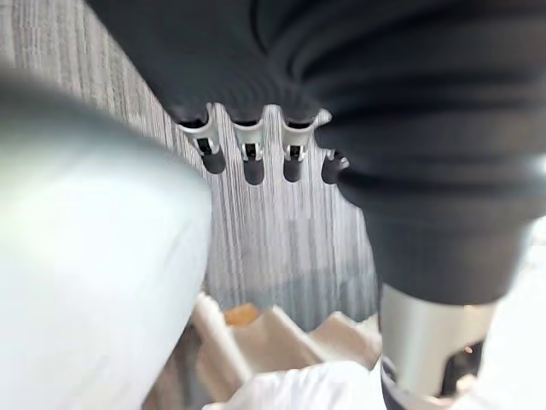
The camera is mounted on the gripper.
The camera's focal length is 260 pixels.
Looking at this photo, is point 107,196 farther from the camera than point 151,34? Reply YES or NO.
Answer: YES.
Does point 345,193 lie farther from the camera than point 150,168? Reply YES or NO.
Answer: NO.
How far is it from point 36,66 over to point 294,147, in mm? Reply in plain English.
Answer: Around 567mm.
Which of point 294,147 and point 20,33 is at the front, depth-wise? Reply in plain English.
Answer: The nearer one is point 294,147.
